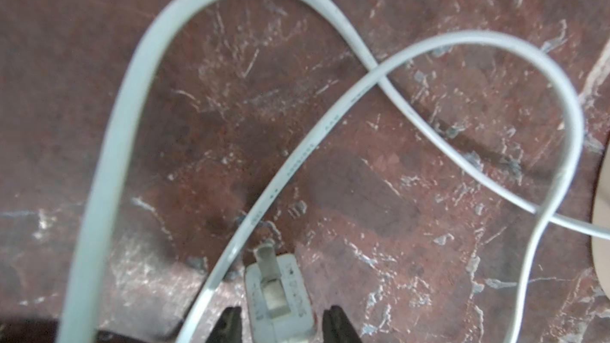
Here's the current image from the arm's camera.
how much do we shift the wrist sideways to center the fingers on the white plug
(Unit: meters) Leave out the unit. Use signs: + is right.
0.002

